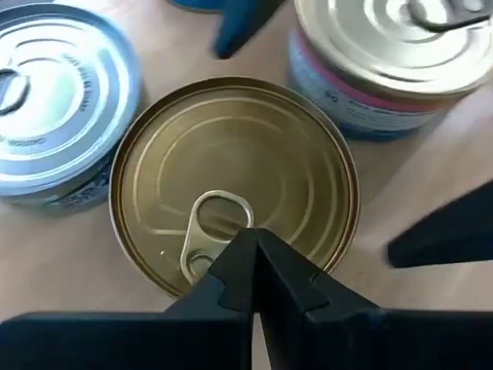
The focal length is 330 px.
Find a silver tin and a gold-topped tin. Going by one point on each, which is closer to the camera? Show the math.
Silver tin: pixel (29, 103), depth ≈ 13.5 cm
Gold-topped tin: pixel (231, 138), depth ≈ 11.4 cm
Compare the depths: 11.4 < 13.5
Answer: gold-topped tin
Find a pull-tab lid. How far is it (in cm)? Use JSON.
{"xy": [421, 46], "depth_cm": 13.8}
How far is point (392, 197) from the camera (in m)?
0.168
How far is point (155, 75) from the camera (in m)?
0.184
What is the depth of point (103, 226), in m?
0.162
